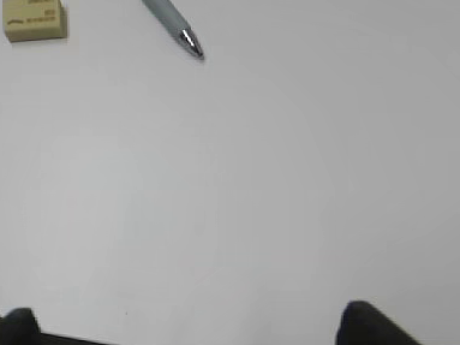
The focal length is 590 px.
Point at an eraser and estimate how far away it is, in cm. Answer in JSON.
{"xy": [30, 18], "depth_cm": 32.8}
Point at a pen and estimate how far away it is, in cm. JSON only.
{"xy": [155, 0], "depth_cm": 33.3}
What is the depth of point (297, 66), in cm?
33.2
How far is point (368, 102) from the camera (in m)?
0.326
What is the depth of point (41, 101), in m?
0.328
